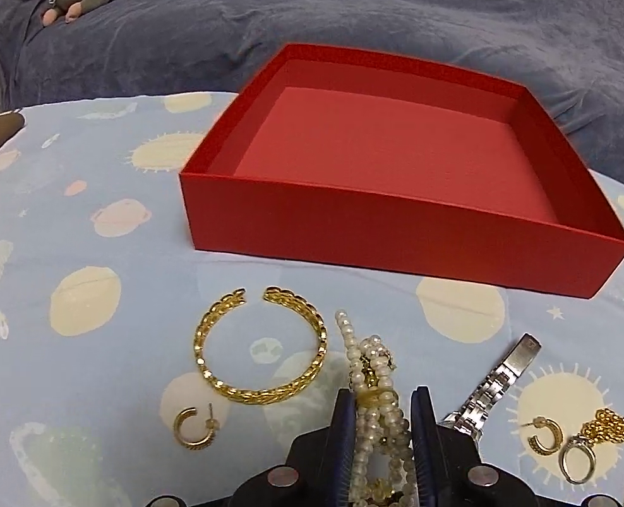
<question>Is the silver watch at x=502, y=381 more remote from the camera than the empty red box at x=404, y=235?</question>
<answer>No</answer>
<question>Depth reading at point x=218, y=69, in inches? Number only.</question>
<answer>28.8</answer>
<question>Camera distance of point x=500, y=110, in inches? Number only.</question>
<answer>13.4</answer>
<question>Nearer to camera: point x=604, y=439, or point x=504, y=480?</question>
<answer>point x=504, y=480</answer>
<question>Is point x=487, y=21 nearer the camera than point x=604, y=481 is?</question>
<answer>No</answer>
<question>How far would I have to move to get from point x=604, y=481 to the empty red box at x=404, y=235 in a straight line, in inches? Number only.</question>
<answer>6.2</answer>
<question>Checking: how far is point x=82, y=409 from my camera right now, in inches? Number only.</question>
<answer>5.6</answer>
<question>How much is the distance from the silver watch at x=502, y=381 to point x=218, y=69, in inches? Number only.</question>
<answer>30.7</answer>
